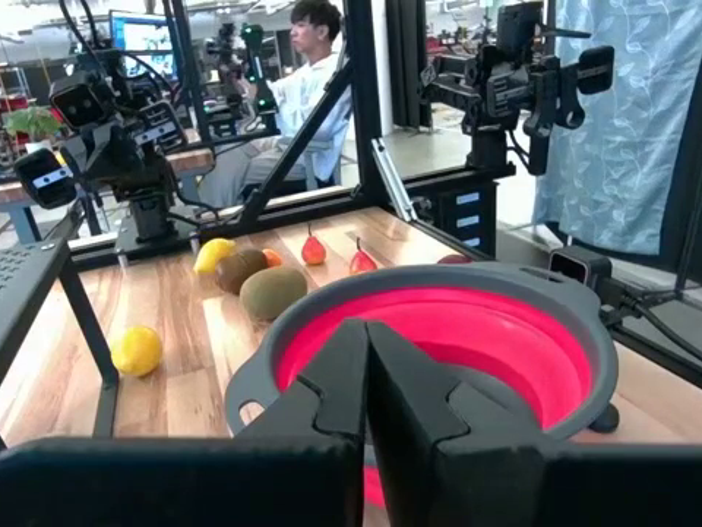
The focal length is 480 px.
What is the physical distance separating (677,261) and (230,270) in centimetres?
336.0

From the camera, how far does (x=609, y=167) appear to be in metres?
3.345

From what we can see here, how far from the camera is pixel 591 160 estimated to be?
3473 millimetres

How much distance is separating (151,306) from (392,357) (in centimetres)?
61.1

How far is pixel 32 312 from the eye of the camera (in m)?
0.294

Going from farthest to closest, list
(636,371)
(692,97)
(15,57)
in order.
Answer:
1. (15,57)
2. (692,97)
3. (636,371)

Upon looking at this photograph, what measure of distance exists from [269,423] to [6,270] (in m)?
0.380

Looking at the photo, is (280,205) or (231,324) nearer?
(231,324)

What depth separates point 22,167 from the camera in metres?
0.516

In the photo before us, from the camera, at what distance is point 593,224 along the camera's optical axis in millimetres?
3594

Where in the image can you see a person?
(313, 73)

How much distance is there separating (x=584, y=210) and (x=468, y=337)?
12.023ft

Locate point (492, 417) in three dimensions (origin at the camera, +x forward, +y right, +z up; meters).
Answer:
(0.064, 0.019, -0.021)

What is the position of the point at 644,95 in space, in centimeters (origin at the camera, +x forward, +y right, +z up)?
(293.0, 175.1, 100.4)

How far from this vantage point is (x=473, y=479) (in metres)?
0.050

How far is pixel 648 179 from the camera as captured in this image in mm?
3085

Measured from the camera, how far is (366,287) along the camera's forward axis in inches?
17.01

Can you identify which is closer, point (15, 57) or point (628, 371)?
point (628, 371)
